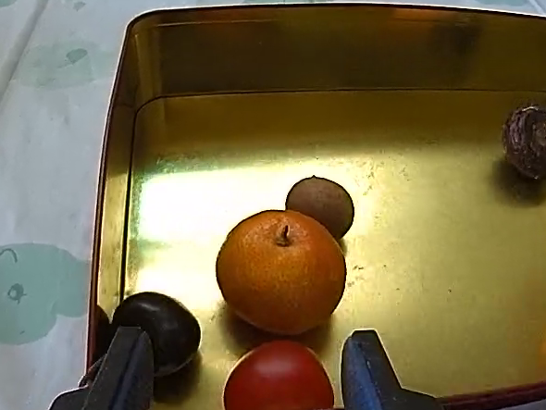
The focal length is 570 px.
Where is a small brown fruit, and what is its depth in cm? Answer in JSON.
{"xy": [320, 205], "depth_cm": 20.1}
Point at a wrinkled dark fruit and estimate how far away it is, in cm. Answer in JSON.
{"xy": [538, 141], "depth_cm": 22.9}
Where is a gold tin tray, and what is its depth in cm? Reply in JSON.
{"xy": [427, 23], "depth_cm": 24.9}
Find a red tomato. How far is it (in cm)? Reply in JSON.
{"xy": [279, 379], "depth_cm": 15.2}
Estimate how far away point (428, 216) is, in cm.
22.6
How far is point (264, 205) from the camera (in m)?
0.229
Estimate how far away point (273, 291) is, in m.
0.170
